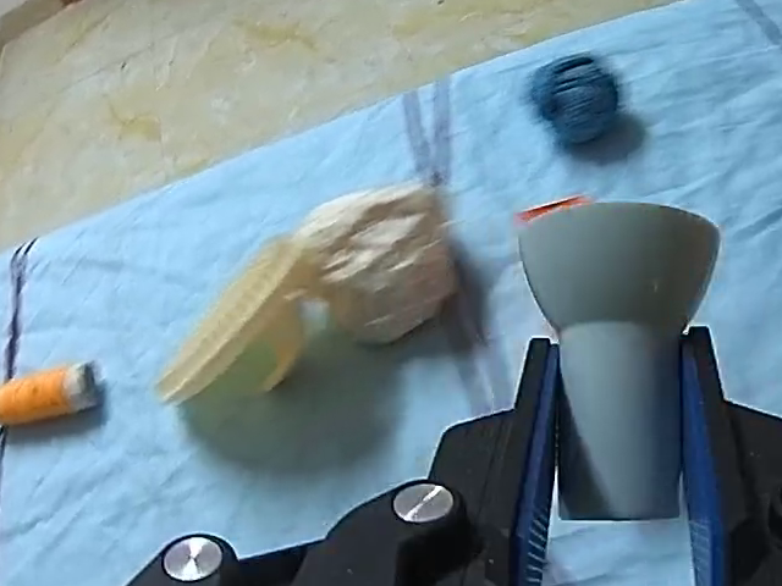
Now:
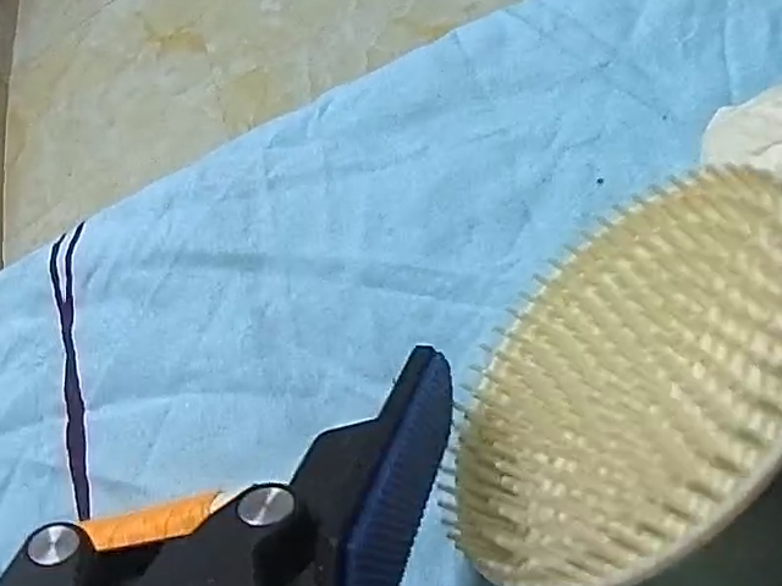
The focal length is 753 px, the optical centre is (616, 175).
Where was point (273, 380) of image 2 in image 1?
[112, 323]
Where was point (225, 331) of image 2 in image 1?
[96, 299]
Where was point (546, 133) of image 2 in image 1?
[262, 215]
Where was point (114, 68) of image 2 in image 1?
[78, 143]
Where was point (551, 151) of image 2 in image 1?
[261, 224]
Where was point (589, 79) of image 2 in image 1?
[291, 188]
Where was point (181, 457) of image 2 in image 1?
[62, 357]
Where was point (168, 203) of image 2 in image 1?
[80, 233]
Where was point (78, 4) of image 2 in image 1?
[52, 78]
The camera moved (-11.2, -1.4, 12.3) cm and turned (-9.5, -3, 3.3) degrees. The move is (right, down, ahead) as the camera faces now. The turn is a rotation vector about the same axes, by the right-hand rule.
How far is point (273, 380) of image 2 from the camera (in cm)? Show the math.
Match in image 1: (112, 323)
Lens distortion: too large to triangulate
Depth by eye ~ 13.5 cm
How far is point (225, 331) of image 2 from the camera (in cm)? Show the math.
Match in image 1: (96, 299)
Lens distortion: too large to triangulate
Depth by eye ~ 14.2 cm
